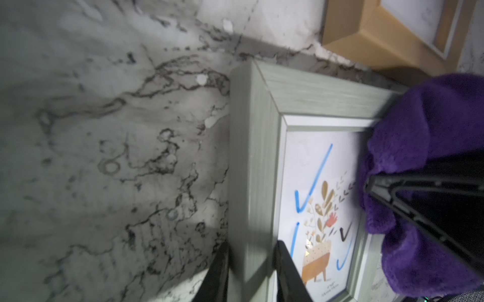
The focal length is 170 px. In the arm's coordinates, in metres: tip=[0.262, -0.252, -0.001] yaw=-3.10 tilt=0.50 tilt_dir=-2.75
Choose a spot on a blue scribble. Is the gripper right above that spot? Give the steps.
Blue scribble: at (300, 210)
Where the gripper would land: (243, 244)
Gap right in the image ≈ 0.032 m
Gap up in the image ≈ 0.017 m
Image right, in the arm's axes = (cos(yaw), sin(yaw)) = (cos(-3.10), sin(-3.10)) = (-0.999, -0.042)
Image up, in the arm's axes = (-sin(yaw), cos(yaw)) = (0.042, -0.999)
Move = gap right * image right + gap up * image up = 0.032 * (-0.999, -0.042) + 0.017 * (0.042, -0.999) = (-0.031, -0.018) m
New position = tip + move = (0.262, -0.252) + (-0.031, -0.018) = (0.231, -0.270) m
Length of the move = sqrt((-0.031)^2 + (-0.018)^2) = 0.036 m
Lined up (within 0.02 m)? 0.036 >= 0.02, so no
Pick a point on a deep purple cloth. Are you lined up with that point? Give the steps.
Deep purple cloth: at (432, 125)
Where the gripper would land: (243, 244)
Gap right in the image ≈ 0.093 m
Gap up in the image ≈ 0.062 m
Image right, in the arm's axes = (cos(yaw), sin(yaw)) = (cos(-3.10), sin(-3.10)) = (-0.999, -0.042)
Image up, in the arm's axes = (-sin(yaw), cos(yaw)) = (0.042, -0.999)
Move = gap right * image right + gap up * image up = 0.093 * (-0.999, -0.042) + 0.062 * (0.042, -0.999) = (-0.090, -0.066) m
New position = tip + move = (0.262, -0.252) + (-0.090, -0.066) = (0.172, -0.318) m
Length of the move = sqrt((-0.090)^2 + (-0.066)^2) = 0.112 m
Lined up (within 0.02 m)? 0.112 >= 0.02, so no
